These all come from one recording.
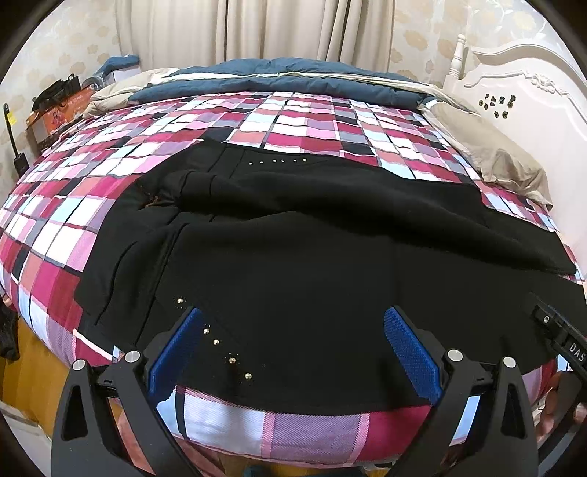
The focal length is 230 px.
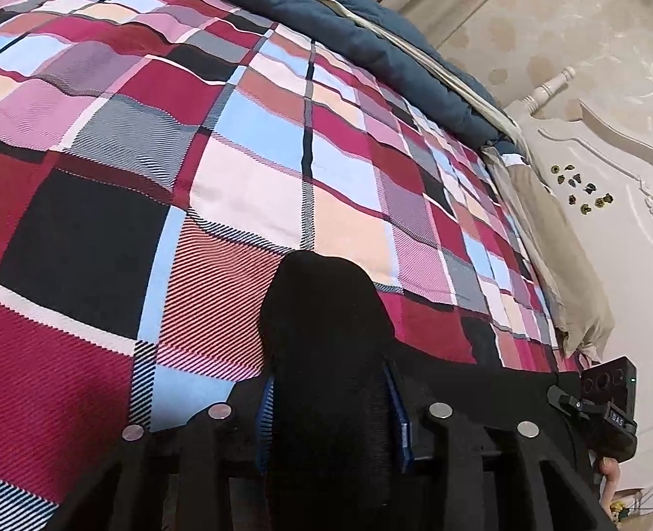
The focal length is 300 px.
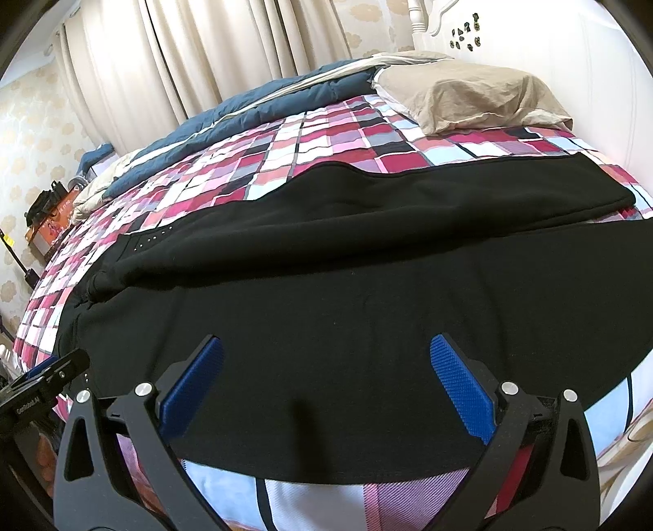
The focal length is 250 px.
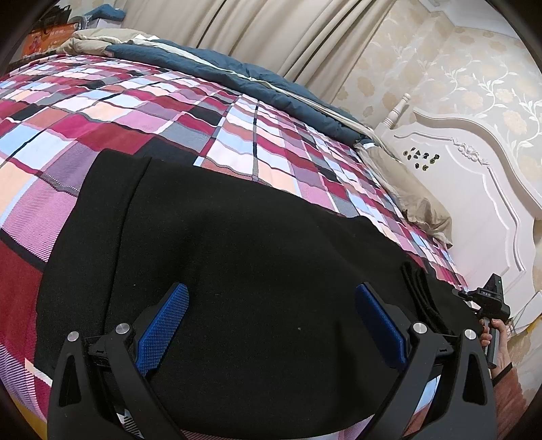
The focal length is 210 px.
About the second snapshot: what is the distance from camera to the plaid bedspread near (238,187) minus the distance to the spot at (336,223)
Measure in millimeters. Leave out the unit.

-35

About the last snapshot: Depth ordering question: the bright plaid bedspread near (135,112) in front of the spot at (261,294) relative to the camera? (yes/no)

No

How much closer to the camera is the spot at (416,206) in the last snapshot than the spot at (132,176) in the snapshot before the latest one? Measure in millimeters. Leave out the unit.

226

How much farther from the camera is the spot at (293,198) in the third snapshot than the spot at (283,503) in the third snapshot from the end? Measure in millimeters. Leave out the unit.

196

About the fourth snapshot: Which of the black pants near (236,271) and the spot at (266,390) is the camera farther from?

black pants near (236,271)

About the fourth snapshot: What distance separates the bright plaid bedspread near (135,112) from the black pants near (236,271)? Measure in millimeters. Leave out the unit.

270

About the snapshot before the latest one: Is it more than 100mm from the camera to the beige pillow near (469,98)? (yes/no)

Yes

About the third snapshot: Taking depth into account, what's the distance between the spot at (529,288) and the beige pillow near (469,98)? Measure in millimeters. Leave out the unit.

382

